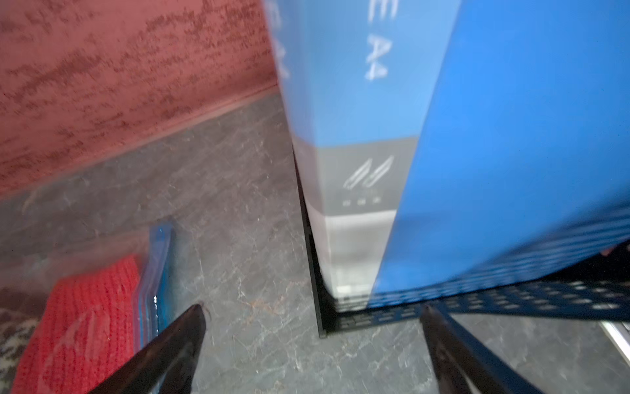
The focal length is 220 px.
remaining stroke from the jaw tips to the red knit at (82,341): 9 cm
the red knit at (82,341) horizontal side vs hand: Left
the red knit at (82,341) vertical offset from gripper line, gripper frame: Down by 17 cm
